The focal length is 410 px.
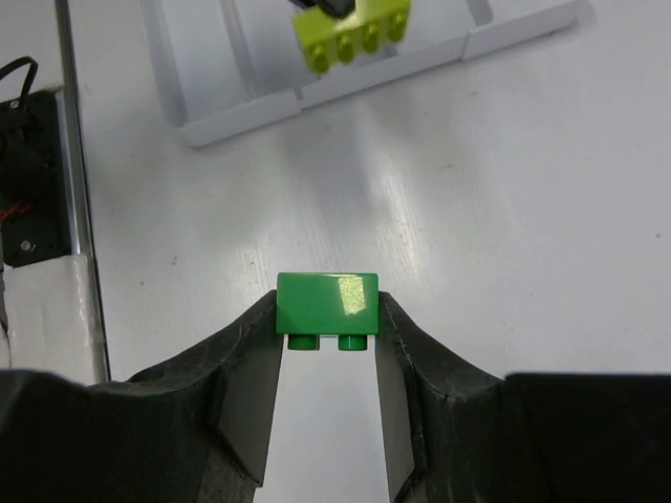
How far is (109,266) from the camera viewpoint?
0.432 m

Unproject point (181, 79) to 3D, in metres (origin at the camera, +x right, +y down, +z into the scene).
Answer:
(-0.185, -0.194, 0.467)

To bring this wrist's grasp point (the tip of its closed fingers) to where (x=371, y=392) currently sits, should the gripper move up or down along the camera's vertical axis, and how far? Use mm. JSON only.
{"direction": "down", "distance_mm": 114}

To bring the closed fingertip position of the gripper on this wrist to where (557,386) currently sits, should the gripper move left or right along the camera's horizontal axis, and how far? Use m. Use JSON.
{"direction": "right", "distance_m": 0.023}

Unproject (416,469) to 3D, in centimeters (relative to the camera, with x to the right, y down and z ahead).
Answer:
(1.2, 3.5, 6.5)

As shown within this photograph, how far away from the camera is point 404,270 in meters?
0.401

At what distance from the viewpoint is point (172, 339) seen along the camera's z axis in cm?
40.9

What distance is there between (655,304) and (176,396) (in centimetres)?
44.2

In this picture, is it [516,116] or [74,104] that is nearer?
[516,116]

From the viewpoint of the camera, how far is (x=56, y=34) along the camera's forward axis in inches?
19.44

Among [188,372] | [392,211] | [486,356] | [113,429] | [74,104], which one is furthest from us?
[74,104]

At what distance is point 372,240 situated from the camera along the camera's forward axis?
1.345 ft

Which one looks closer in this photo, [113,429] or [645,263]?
[113,429]

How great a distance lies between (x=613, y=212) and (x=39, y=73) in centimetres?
65.3

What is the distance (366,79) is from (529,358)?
0.317 m

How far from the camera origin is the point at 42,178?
17.44 inches

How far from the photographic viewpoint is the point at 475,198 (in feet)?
1.341

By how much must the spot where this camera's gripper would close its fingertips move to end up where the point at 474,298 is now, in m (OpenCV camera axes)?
(0.129, 0.028, 0.240)

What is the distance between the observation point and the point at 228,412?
0.078 meters

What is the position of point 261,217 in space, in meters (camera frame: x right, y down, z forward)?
(-0.085, -0.033, 0.427)

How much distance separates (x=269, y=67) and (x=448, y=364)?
45.0 cm

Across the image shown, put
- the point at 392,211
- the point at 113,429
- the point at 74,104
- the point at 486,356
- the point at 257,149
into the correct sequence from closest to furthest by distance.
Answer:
the point at 113,429 → the point at 486,356 → the point at 392,211 → the point at 257,149 → the point at 74,104

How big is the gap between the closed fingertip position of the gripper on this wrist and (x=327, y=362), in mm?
257

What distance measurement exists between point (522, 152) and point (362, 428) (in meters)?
0.311

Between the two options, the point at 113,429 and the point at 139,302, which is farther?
the point at 139,302

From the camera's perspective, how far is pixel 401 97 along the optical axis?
439mm

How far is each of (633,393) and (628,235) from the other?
433mm
